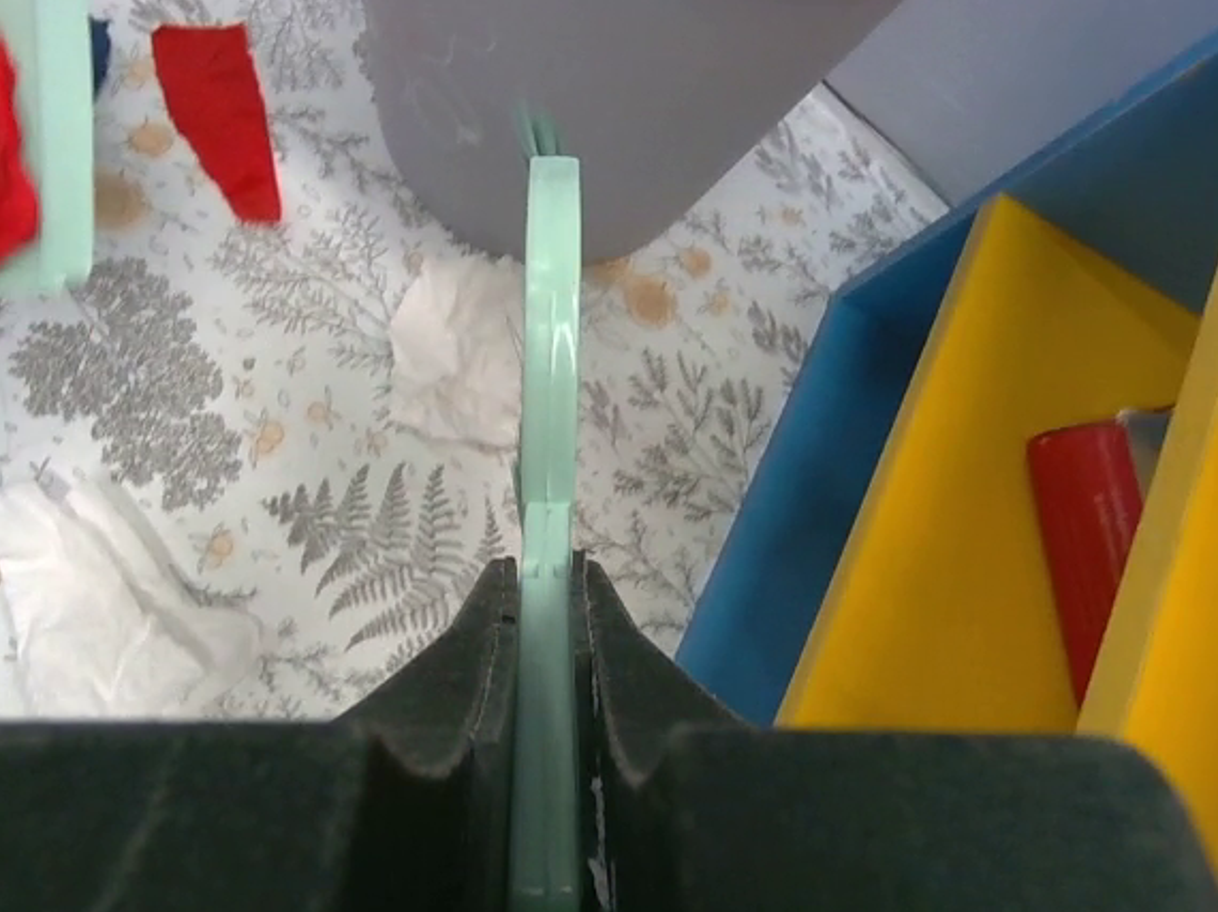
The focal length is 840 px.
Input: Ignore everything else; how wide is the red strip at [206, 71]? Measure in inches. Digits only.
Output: 1.7
